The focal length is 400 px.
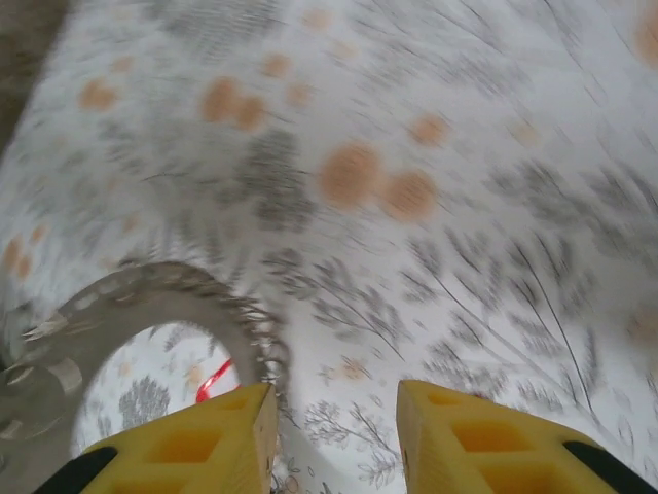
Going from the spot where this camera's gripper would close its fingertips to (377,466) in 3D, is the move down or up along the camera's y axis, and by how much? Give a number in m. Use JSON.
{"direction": "down", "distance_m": 0.073}

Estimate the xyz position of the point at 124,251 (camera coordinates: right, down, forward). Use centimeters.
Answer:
(-17.7, 0.4, 34.1)

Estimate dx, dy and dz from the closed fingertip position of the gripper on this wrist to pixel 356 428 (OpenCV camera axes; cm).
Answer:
(1.1, 5.8, 11.3)

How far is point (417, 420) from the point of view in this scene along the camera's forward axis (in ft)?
0.242

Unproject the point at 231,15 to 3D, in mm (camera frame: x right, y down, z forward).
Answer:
(-84, -194, 334)

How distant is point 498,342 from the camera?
181 millimetres

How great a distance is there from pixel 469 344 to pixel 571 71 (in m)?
0.138

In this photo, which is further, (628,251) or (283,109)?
(283,109)

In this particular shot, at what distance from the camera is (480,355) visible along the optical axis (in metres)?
0.184

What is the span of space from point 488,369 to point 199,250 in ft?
0.686

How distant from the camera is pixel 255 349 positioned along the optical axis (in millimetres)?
250

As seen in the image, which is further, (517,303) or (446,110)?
(446,110)

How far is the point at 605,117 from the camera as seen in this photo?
0.178 meters

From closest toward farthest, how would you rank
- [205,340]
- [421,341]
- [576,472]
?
[576,472] → [421,341] → [205,340]

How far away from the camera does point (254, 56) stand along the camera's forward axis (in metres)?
0.309

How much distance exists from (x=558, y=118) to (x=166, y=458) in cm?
20.5

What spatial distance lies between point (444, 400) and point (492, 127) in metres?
0.165

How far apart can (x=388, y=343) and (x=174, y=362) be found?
0.163 meters

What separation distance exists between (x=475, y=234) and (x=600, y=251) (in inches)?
2.07

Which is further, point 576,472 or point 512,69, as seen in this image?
point 512,69

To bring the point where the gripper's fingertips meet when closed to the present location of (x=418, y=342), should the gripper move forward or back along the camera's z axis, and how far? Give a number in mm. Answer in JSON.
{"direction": "forward", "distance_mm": 106}

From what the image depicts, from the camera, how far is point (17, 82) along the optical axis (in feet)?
1.859

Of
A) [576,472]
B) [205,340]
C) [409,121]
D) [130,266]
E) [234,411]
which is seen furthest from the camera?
[130,266]

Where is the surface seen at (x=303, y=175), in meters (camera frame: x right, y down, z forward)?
(-0.018, -0.046, 0.259)

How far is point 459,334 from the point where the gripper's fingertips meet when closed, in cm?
11.4

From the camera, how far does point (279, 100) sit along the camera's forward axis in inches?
11.22

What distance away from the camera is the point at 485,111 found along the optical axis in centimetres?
20.7
